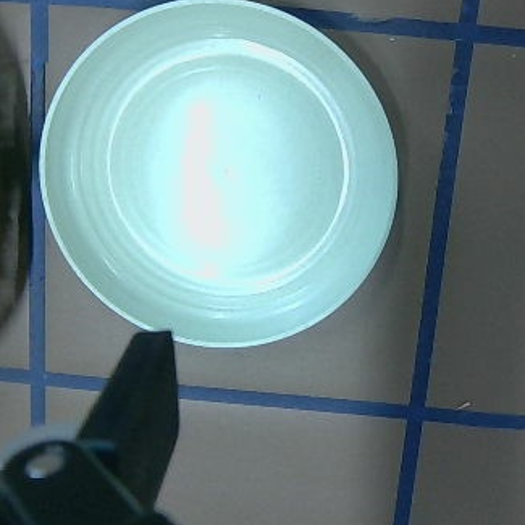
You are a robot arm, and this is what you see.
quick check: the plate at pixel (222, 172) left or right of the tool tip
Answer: left
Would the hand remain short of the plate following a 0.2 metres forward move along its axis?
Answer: yes
